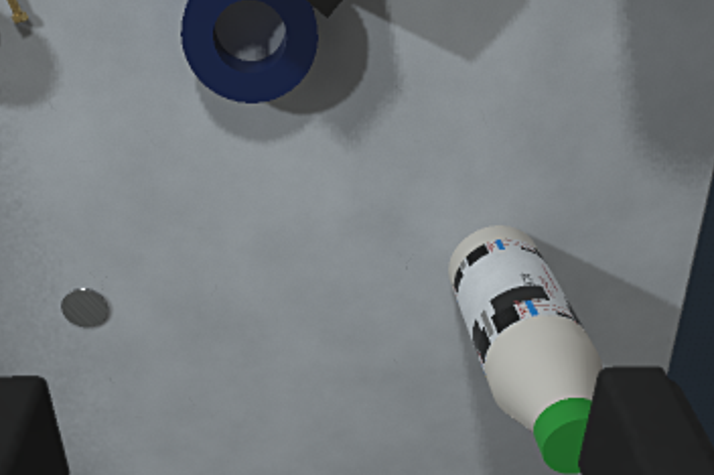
I need the approach-axis distance from the fingertips to the roll of tape located at (236, 70).
0.283 meters.

How far forward must the end effector still travel before its fingertips draw even with the bottle located at (526, 340)?
Approx. 0.206 meters.

Tell me whether the coin located at (84, 307) is left or right of the end effector.
The coin located at (84, 307)? left.

Is the bottle located at (526, 340) left or right of the gripper, and by how much?
My estimate is 0.090 meters to the right.

